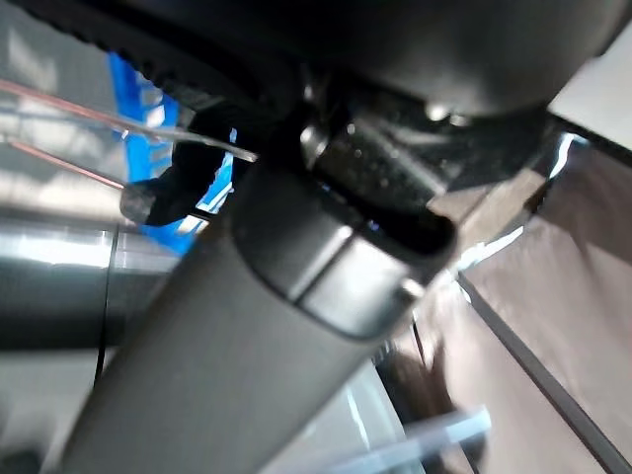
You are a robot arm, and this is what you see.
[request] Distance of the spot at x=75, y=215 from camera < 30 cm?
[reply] No.
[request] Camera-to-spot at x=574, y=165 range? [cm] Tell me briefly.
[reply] Around 74.0 cm.
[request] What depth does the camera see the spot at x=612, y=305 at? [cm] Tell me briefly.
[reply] Close to 69.9 cm.
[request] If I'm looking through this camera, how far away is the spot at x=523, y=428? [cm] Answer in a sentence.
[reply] It's roughly 82.5 cm from the lens.
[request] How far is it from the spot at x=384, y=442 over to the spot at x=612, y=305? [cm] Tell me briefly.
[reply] About 64.0 cm.
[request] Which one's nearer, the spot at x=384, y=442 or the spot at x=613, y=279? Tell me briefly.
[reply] the spot at x=384, y=442
